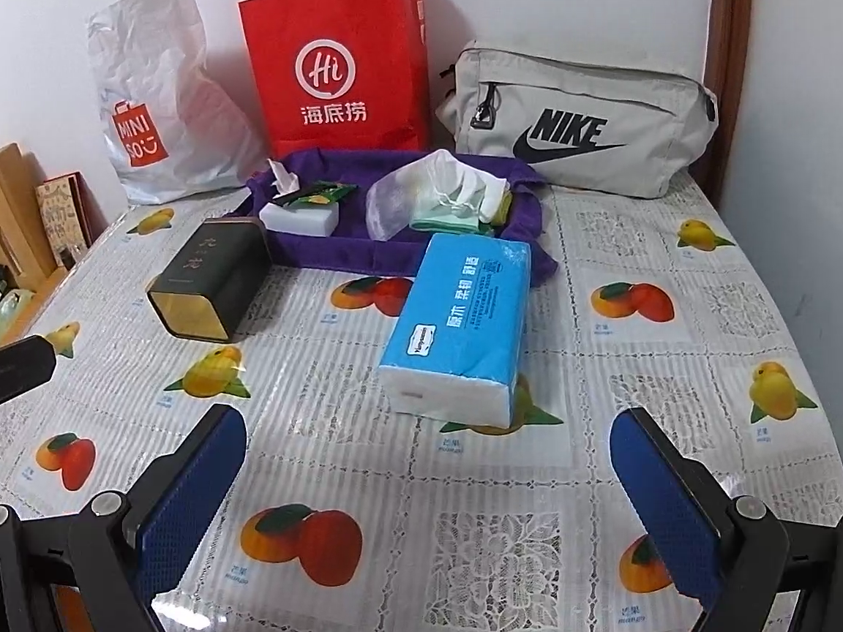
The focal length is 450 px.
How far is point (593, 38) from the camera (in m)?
0.600
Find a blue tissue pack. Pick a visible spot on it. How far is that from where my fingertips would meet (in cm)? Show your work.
Where the fingertips would meet: at (432, 406), depth ~ 12.9 cm
Blue tissue pack: at (464, 327), depth ~ 30.9 cm
Forward = object depth - fingertip depth = 30.9 - 12.9 = 18.0 cm
Right of the fingertips ~ 2.4 cm
Down from the fingertips ~ -0.6 cm
Straight-line distance = sqrt(forward**2 + right**2 + down**2) = sqrt(18.0**2 + 2.4**2 + (-0.6)**2) = 18.2 cm
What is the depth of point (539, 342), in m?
0.369
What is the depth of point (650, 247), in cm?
45.9
